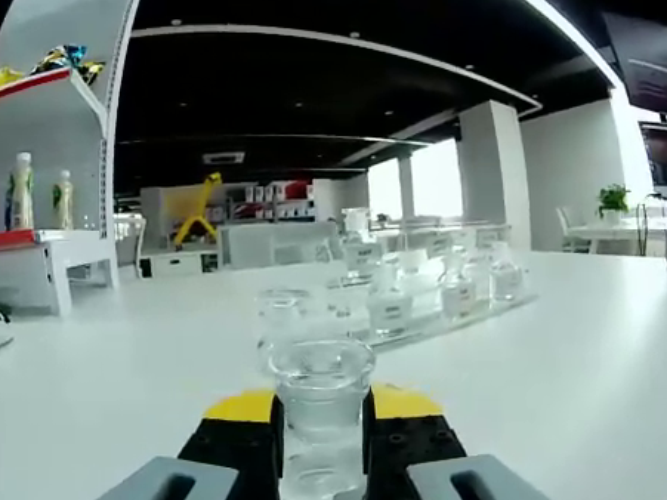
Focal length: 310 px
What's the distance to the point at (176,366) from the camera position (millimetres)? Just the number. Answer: 291
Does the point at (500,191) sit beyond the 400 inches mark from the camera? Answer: no
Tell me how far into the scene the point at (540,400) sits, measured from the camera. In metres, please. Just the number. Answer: 0.180
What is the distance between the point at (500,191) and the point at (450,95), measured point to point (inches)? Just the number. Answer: 62.2
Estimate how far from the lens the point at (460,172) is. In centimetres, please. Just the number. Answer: 500.7
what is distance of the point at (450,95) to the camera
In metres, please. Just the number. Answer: 3.975
